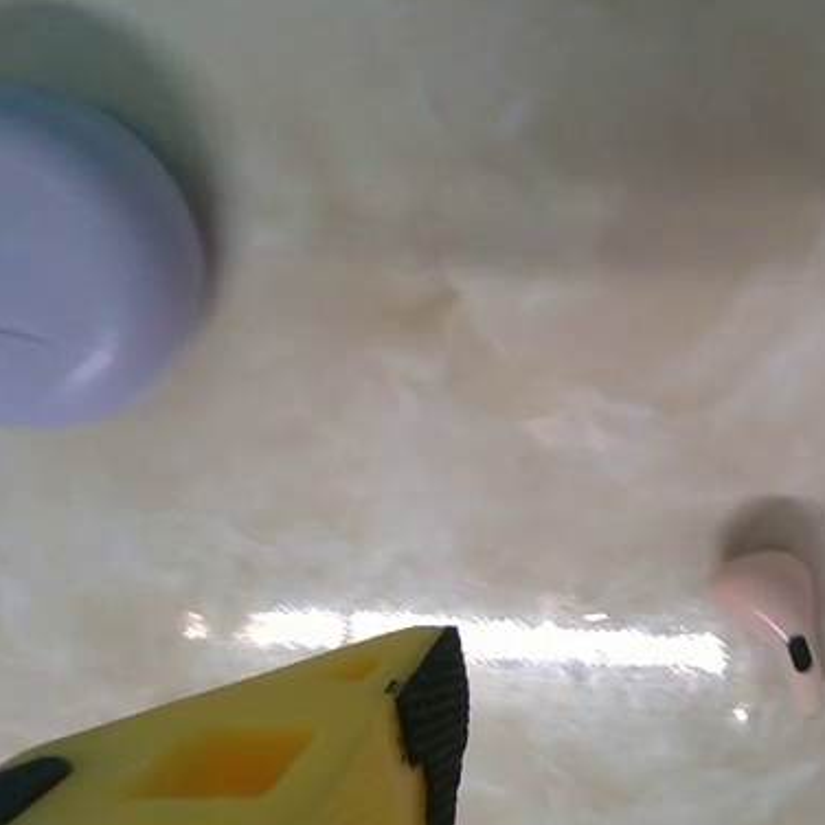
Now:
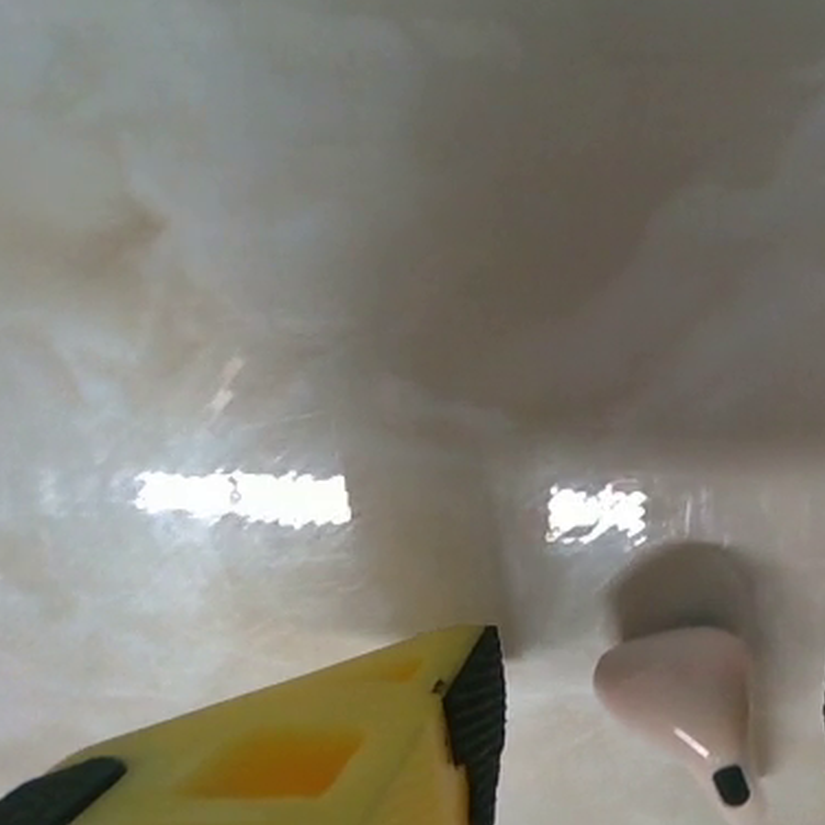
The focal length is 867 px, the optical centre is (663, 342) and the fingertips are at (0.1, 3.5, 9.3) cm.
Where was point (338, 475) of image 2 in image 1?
[543, 455]
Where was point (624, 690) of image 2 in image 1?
[721, 590]
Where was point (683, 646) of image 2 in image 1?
[765, 562]
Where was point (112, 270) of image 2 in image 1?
[428, 323]
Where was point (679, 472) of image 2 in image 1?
[761, 445]
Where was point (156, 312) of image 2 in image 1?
[448, 353]
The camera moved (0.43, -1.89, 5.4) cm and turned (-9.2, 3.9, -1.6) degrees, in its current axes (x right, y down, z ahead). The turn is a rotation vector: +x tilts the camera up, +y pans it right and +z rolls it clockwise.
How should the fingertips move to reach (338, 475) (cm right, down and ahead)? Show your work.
In image 1: (543, 455)
Lens distortion: small
Without the rotation = (543, 455) rotated by (9.2, -3.9, 1.6) degrees = (482, 311)
Shift in y = 311 - 475 = -164 px
Pixels from centre = 311 - 342 = -31 px
Depth = (focal length · move down - pixels from centre · move ahead) / shift = (867 · (-1.89) - (-31) · 5.4) / (-164) = (-1638.63 - (-167.4)) / (-164) = -1471.23 / (-164) = 9.0 cm
Right of the camera = (x - centre x) · depth / focal length = (338 - 663) · 9.0 / 867 = -3.4 cm
Down from the camera = (y - centre y) · depth / focal length = (475 - 342) · 9.0 / 867 = 1.4 cm
Offset = (right, down, depth) - fingertips = (-3.4, 1.4, 9.0) - (0.1, 3.5, 9.3) = (-3.5, -2.1, -0.3) cm
Would the fingertips close on that exact spot? no
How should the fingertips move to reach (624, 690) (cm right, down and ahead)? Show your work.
In image 1: (721, 590)
Lens distortion: small
Without the rotation = (721, 590) rotated by (9.2, -3.9, 1.6) degrees = (656, 445)
Shift in y = 445 - 690 = -245 px
Pixels from centre = 445 - 342 = 103 px
Depth = (focal length · move down - pixels from centre · move ahead) / shift = (867 · (-1.89) - 103 · 5.4) / (-245) = (-1638.63 - 556.2) / (-245) = -2194.83 / (-245) = 9.0 cm
Right of the camera = (x - centre x) · depth / focal length = (624 - 663) · 9.0 / 867 = -0.4 cm
Down from the camera = (y - centre y) · depth / focal length = (690 - 342) · 9.0 / 867 = 3.6 cm
Offset = (right, down, depth) - fingertips = (-0.4, 3.6, 9.0) - (0.1, 3.5, 9.3) = (-0.5, 0.1, -0.3) cm
Would the fingertips close on that exact spot? yes
